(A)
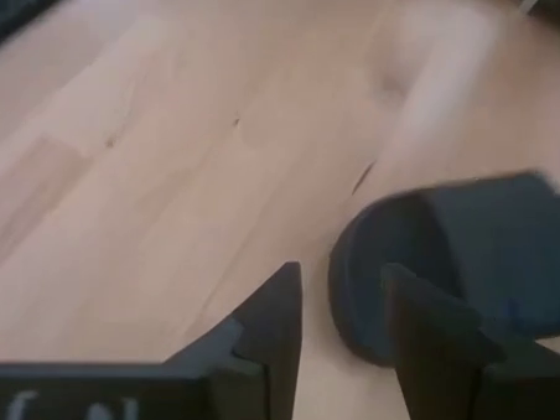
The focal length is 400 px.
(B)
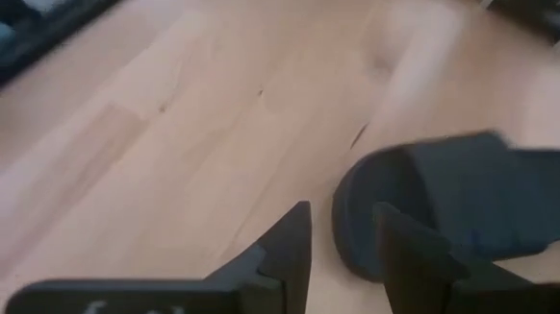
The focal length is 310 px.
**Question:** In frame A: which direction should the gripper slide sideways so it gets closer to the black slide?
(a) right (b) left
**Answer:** a

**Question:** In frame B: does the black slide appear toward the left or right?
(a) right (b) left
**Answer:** a

